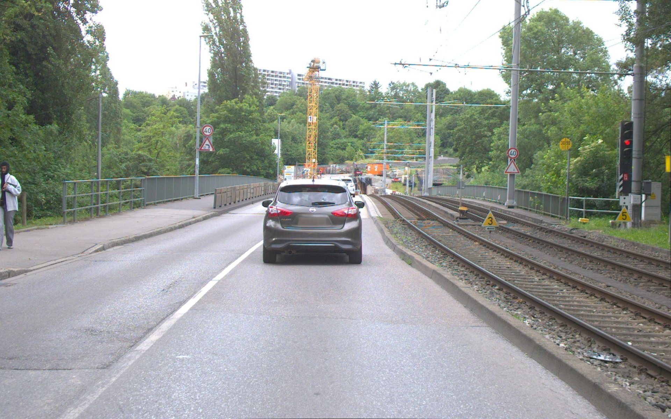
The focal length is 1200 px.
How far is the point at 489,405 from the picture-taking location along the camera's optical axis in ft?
26.9

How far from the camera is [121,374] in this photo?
945cm

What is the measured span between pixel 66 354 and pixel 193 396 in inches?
95.1

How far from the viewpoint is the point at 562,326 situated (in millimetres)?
14715

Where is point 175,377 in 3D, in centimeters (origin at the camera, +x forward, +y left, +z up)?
(932, 123, -133)

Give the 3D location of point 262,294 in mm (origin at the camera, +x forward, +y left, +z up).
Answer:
(15660, 928, -1156)

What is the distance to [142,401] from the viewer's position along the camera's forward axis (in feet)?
27.4

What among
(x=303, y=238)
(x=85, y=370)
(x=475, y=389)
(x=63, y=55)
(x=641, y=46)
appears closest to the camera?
(x=475, y=389)

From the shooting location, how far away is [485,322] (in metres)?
12.8

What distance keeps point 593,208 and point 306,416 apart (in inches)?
1630

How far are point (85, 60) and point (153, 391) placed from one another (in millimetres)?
39189

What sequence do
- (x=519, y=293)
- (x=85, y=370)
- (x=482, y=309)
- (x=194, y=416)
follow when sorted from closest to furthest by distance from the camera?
(x=194, y=416) < (x=85, y=370) < (x=482, y=309) < (x=519, y=293)

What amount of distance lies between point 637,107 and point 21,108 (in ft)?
78.3

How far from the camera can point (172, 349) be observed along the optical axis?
430 inches

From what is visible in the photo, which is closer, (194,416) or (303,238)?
(194,416)

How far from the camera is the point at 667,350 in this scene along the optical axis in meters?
13.8

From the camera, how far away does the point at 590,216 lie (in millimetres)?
43891

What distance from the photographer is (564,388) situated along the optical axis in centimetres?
881

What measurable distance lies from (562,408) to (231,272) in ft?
36.6

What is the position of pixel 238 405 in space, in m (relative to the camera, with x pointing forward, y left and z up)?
(8.25, 0.65, -1.37)

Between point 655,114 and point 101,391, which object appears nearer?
point 101,391

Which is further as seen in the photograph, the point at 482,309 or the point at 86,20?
the point at 86,20

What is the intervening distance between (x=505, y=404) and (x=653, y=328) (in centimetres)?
786
